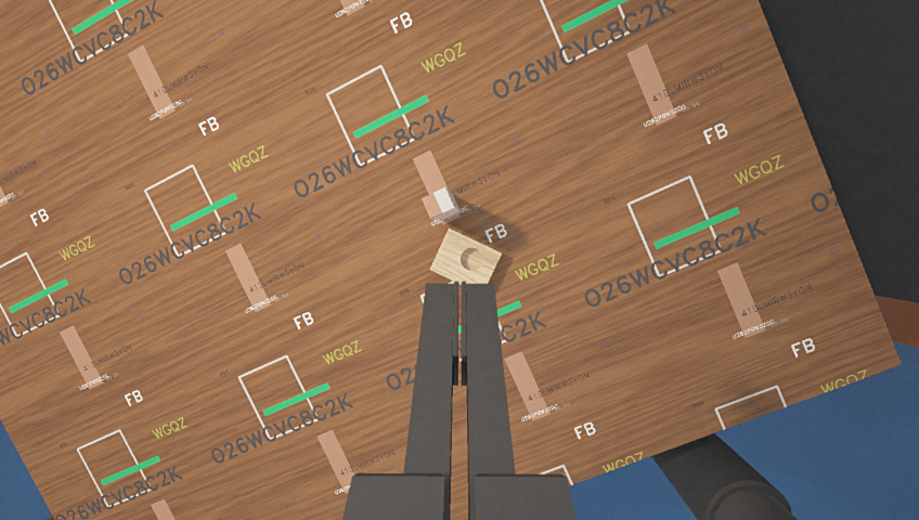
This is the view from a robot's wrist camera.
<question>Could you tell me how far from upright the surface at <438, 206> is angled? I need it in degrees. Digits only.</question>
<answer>89</answer>
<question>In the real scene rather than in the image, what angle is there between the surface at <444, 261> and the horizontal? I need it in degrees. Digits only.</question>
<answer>0</answer>
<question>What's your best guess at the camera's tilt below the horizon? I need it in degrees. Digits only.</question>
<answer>83</answer>
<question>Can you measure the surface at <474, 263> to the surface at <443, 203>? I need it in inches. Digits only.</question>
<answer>4</answer>
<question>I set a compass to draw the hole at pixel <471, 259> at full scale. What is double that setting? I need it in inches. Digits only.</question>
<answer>1</answer>
